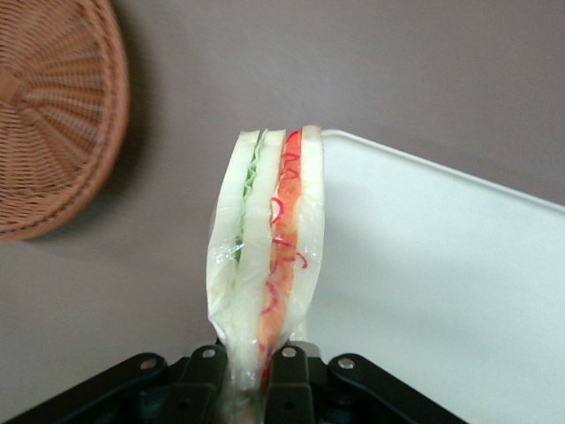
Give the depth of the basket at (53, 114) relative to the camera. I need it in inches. 13.3 in, roughly.
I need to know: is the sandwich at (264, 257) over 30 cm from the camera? No
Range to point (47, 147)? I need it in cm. I'd say 34.6 cm.
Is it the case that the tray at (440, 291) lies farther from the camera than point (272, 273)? Yes
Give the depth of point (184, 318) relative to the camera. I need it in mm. About 380 mm from the camera.
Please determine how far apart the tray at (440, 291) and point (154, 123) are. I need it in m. 0.335 m or so.
